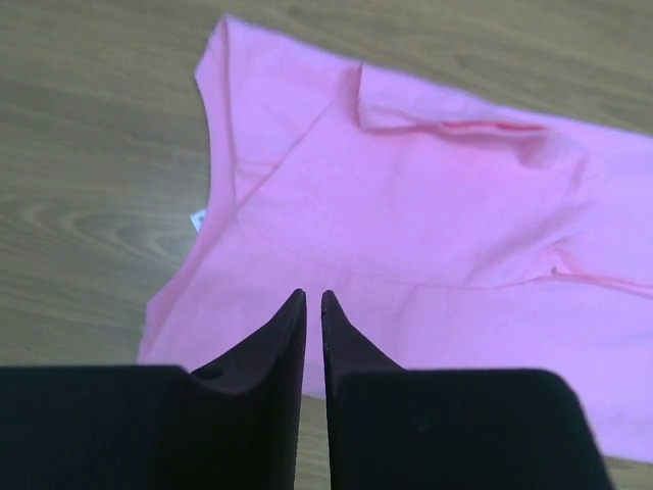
How much is the distance from pixel (386, 245) to the pink cloth at (429, 204), in centimeters? No need to be exact. Write numbers in words.
Answer:
four centimetres
is pixel (47, 127) behind pixel (580, 232) depth-wise
Answer:
no
How far off is the pink cloth at (429, 204) from whoever took this picture, in centimeters? No need to be exact. Write numbers in words.
Answer:
twenty-seven centimetres
What's the straight distance from pixel (126, 216) over to pixel (141, 163), in centimeters? No need to be exact. Write numbers in words.
Answer:
three centimetres
Along the viewing direction, how far away is pixel (126, 216), in centimeters? No need to be exact. Write numbers in words.
Answer:
twenty-four centimetres
Next, the distance between pixel (335, 49) and pixel (30, 146). Give it in centimeters. No need to be exact. Write numbers in words.
Answer:
twenty centimetres
is pixel (141, 163) further away than 50 centimetres from cam
Answer:
no
